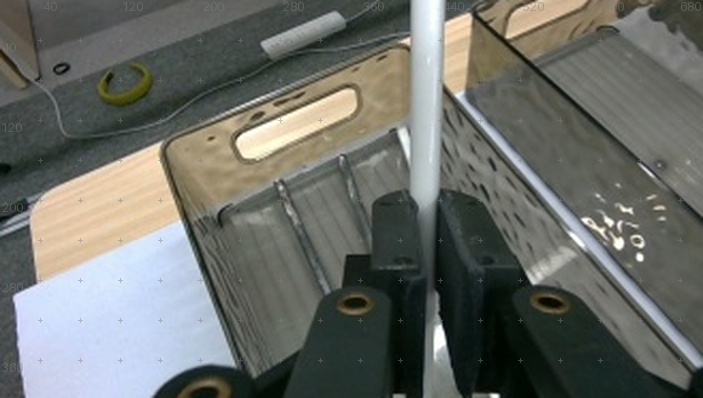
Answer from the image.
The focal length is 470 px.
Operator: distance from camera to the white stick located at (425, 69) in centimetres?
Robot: ~9 cm
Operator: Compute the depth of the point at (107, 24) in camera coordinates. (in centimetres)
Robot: ~160 cm
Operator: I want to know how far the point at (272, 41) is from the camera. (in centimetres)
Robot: ~140 cm
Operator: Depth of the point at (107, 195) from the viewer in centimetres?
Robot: ~37 cm
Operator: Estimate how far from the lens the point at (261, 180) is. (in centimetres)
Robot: ~32 cm
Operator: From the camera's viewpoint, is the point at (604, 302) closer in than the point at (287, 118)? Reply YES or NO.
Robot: YES
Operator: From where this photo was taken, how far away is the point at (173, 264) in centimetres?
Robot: ~31 cm
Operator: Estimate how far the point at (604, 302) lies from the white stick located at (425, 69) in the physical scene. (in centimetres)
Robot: ~16 cm
